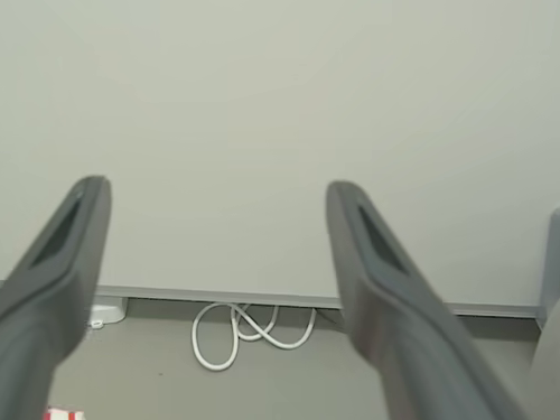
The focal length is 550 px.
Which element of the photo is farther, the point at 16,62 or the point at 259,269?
the point at 259,269

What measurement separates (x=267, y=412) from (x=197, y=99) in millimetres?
443

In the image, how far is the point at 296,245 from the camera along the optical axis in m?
0.83

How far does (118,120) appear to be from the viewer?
76.3cm

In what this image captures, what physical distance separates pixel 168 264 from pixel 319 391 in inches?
11.74

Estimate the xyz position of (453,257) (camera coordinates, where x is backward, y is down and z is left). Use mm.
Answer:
(-803, 65, -240)

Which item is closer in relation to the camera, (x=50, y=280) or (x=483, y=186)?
(x=50, y=280)

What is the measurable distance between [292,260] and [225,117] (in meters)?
0.24

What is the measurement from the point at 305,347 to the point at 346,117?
37.7cm

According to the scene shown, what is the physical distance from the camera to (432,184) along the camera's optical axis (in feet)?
2.46

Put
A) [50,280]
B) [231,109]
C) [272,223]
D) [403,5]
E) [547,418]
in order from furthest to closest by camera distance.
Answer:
1. [272,223]
2. [231,109]
3. [403,5]
4. [547,418]
5. [50,280]

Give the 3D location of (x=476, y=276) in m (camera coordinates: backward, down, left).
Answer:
(-0.813, 0.092, -0.275)

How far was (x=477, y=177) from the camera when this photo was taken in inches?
29.11

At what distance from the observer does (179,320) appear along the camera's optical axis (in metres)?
0.95

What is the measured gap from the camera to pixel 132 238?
863mm

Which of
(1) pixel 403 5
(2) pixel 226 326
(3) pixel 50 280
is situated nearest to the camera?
(3) pixel 50 280

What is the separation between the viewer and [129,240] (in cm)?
86.2

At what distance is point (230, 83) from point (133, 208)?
261 mm

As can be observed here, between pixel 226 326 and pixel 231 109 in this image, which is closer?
pixel 231 109

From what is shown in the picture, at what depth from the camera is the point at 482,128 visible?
27.75 inches

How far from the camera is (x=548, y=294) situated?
2.651ft

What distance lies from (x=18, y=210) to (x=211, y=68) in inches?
16.55

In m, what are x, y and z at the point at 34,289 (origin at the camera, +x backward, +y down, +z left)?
(-0.076, 0.012, 0.036)
